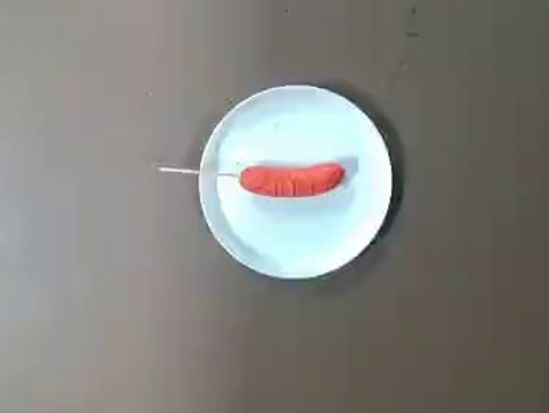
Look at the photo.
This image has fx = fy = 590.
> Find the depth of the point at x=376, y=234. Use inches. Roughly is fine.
Roughly 23 in from the viewpoint.
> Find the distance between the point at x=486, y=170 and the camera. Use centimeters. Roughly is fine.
Roughly 58 cm.
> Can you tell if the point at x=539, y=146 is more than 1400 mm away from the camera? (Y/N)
N
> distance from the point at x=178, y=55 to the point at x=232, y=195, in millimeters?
Estimated: 143 mm.
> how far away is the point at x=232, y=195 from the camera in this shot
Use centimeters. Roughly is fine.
Estimated at 58 cm.
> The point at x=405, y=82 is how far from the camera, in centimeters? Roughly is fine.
Around 57 cm.
